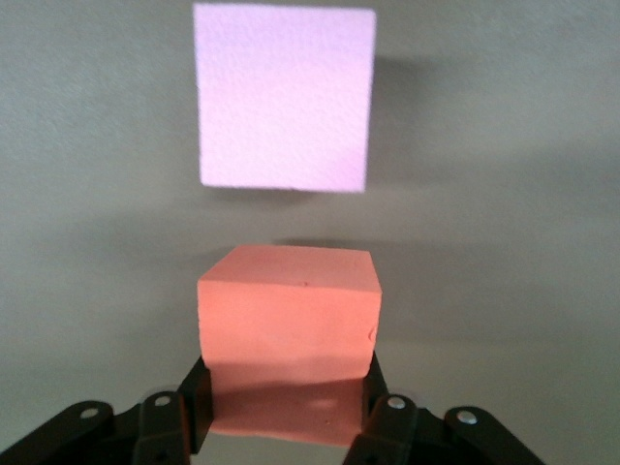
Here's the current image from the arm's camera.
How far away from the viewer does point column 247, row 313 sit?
12.1cm
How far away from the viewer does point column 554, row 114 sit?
18.1cm
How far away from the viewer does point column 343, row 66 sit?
12.3cm
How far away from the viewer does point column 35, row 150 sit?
19.3cm
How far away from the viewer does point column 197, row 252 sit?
20.5cm
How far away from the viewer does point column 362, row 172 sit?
13.2cm
